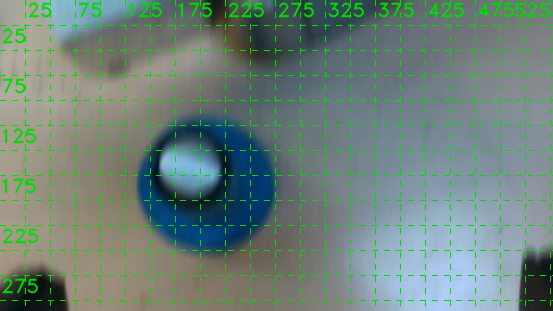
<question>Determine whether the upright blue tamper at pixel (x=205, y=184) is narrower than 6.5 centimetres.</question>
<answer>Yes.</answer>
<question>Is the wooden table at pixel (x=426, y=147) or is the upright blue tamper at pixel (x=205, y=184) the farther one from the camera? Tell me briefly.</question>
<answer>That's the wooden table.</answer>
